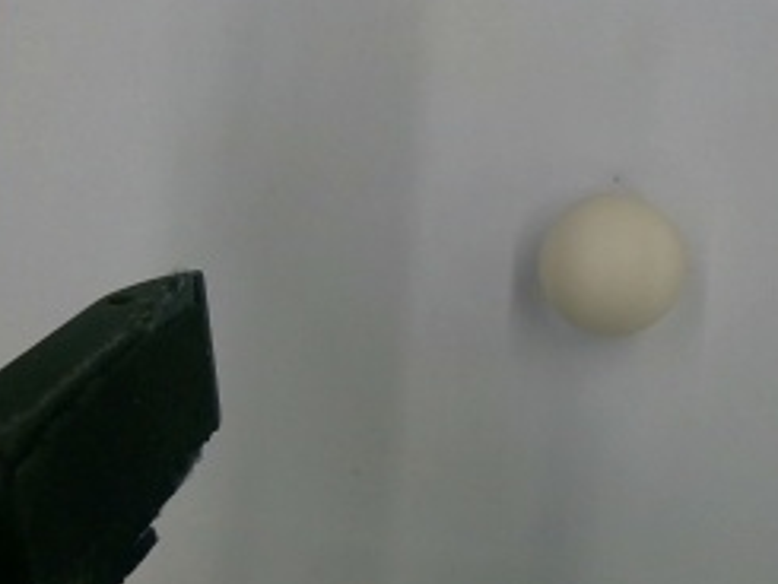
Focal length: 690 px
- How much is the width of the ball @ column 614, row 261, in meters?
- It's about 0.041 m across.
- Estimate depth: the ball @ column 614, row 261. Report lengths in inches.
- Estimated at 7.0 in.
